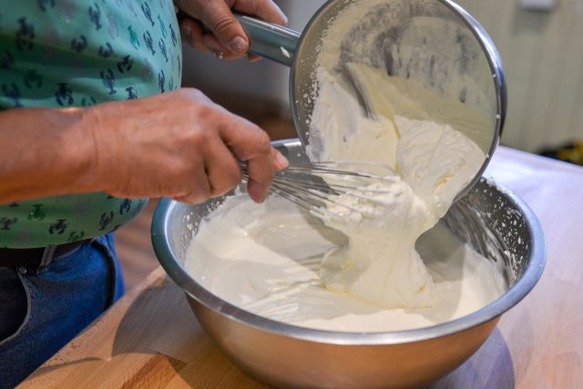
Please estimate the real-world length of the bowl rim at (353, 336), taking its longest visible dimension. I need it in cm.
26.3cm
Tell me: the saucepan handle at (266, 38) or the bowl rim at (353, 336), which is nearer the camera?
The bowl rim
